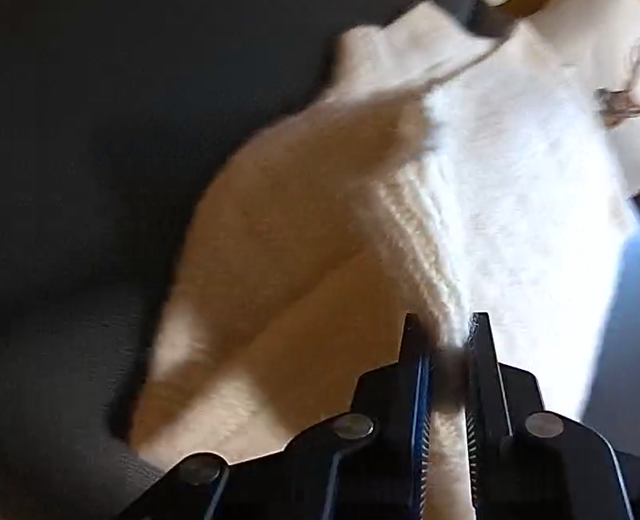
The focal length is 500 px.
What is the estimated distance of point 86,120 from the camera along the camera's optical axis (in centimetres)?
18.1

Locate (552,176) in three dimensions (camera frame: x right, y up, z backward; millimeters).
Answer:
(161, 57, -315)

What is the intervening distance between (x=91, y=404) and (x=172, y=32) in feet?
0.546

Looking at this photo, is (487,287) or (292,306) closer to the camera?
(292,306)

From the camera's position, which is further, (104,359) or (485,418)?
(104,359)

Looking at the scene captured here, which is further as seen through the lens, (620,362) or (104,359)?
(620,362)

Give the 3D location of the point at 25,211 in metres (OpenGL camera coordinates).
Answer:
(-0.111, 0.014, -0.160)

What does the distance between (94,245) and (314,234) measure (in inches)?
3.51

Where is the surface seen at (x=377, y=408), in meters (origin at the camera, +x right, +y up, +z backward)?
(0.010, -0.030, -0.096)

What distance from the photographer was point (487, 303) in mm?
244

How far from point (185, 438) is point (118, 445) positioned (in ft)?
0.087

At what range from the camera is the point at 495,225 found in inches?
10.44

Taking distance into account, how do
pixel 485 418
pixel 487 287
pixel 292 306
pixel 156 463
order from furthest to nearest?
pixel 487 287 → pixel 292 306 → pixel 156 463 → pixel 485 418

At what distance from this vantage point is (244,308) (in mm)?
187

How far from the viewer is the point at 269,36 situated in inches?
9.90

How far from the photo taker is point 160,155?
19.9cm

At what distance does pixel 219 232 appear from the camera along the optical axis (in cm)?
19.3

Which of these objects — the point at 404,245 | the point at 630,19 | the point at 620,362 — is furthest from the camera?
the point at 630,19

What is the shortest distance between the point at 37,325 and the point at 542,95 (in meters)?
0.378

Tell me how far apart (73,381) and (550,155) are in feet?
1.067

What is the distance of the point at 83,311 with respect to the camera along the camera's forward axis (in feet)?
0.541

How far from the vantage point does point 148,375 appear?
0.169 meters

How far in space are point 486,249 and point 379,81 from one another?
112mm
